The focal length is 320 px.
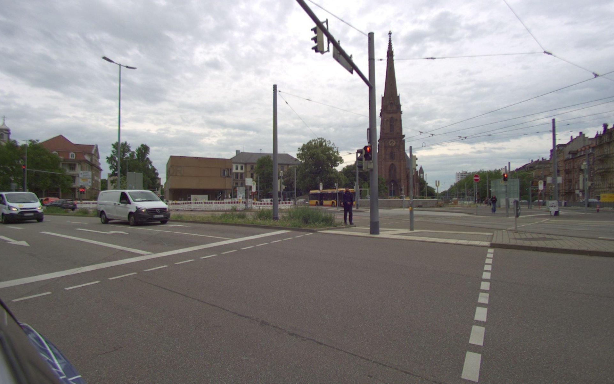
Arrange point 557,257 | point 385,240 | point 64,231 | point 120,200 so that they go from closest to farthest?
point 557,257 < point 385,240 < point 64,231 < point 120,200

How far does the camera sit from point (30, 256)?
7976 millimetres

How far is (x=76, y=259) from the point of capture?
745 cm

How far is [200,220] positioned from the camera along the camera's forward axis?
57.5ft

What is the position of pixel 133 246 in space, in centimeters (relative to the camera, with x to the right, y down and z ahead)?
(-512, 154, 933)

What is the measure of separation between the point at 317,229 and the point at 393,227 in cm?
434

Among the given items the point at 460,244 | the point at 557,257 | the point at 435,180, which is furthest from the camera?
the point at 435,180

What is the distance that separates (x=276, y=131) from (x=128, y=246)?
9.53 metres

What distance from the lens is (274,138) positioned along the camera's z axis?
657 inches

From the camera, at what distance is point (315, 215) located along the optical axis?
14698mm

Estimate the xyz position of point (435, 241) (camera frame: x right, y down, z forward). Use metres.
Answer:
(3.64, 1.37, 9.13)

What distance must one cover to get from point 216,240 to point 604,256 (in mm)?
9741

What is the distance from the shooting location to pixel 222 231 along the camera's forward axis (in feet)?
41.9

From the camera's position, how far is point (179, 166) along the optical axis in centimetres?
4706

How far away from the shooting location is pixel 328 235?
11.2 metres

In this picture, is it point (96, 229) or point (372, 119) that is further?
point (96, 229)

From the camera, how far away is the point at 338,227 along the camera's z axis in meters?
14.3

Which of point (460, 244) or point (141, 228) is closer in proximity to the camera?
point (460, 244)

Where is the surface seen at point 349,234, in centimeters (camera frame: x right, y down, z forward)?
(149, 145, 1117)

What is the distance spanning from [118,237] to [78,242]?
144cm

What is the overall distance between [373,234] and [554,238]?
4942 mm

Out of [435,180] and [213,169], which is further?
[435,180]

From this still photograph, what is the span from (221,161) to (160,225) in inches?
1368
